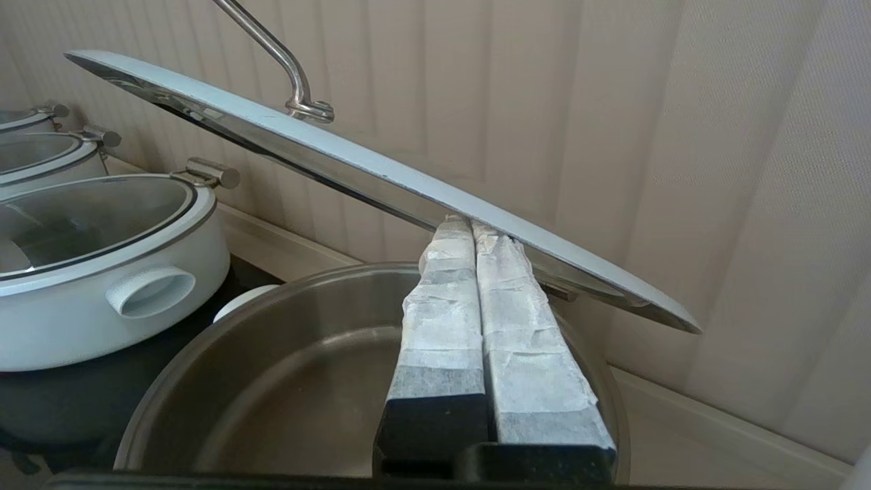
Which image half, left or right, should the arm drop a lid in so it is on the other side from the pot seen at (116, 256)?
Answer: right
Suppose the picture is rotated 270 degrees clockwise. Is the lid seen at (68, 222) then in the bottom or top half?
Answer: bottom
